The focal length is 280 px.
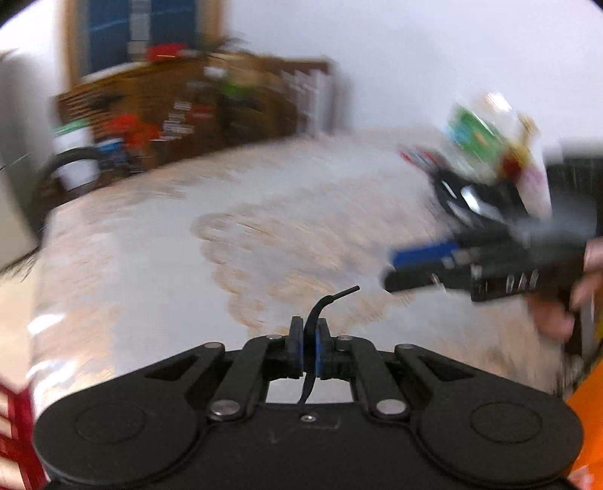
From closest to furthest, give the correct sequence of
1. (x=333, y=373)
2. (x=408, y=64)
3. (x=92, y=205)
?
(x=333, y=373) < (x=92, y=205) < (x=408, y=64)

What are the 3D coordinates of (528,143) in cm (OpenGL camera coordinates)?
(48.7, 25.4, -44.4)

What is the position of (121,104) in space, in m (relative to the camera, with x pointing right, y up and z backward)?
(-1.119, 0.920, -1.228)

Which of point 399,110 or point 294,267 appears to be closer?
point 294,267

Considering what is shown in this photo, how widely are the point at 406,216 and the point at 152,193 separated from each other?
1.674ft

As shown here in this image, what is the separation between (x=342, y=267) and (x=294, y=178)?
255 millimetres

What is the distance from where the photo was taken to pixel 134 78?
2.437 feet

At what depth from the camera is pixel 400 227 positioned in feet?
1.601

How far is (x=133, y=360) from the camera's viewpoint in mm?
271

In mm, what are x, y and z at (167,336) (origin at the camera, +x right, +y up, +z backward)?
(-170, -94, -301)

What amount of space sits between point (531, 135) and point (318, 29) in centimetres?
134.4

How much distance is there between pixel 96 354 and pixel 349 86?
58.62 inches

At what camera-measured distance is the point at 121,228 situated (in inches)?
16.77

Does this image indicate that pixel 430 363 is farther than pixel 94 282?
No

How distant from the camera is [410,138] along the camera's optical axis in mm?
850

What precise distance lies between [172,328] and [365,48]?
1392mm

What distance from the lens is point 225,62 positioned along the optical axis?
55.55 inches

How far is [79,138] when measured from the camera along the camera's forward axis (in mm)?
1095

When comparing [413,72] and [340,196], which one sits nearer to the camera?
[340,196]

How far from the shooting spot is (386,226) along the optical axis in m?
0.484

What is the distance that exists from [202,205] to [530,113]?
1051 mm

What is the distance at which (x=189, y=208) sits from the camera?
0.477 meters

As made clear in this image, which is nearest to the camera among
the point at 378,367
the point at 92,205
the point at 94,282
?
the point at 378,367
